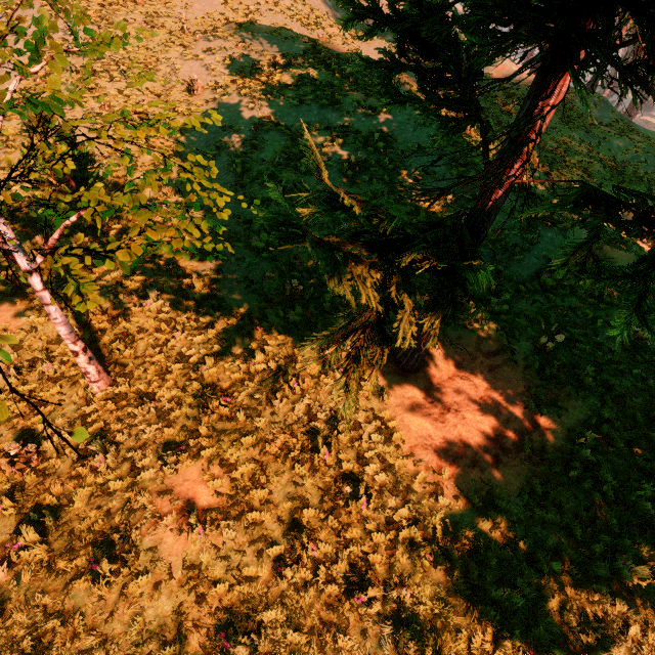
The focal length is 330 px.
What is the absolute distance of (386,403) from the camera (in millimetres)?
7117

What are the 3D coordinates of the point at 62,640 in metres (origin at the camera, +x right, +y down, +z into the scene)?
(-3.70, 4.37, 4.58)

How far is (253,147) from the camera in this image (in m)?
12.8

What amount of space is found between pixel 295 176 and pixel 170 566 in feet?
38.2

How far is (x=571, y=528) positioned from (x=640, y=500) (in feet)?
5.03

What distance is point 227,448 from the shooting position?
6434mm

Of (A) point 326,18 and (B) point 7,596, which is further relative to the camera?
(A) point 326,18

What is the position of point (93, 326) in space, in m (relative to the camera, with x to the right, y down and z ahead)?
(-6.00, -0.01, 8.40)

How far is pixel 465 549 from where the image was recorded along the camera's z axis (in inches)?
215

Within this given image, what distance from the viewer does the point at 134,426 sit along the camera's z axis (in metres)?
6.86

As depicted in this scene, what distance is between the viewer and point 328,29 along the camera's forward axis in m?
20.8

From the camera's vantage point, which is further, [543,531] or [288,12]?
[288,12]

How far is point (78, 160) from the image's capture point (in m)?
8.44

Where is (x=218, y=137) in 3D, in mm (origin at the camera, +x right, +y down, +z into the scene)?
(-4371, -7613, 13133)

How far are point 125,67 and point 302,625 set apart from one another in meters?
20.6

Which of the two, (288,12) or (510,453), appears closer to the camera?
(510,453)

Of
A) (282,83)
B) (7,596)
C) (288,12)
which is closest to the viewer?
(7,596)

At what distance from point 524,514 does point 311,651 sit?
423cm

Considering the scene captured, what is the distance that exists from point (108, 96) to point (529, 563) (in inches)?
801

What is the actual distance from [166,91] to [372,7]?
13630 mm

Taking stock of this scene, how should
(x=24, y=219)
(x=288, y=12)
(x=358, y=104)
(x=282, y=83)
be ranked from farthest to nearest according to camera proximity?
1. (x=288, y=12)
2. (x=282, y=83)
3. (x=358, y=104)
4. (x=24, y=219)

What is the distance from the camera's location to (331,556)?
17.8 ft

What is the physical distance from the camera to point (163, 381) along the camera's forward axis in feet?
25.0
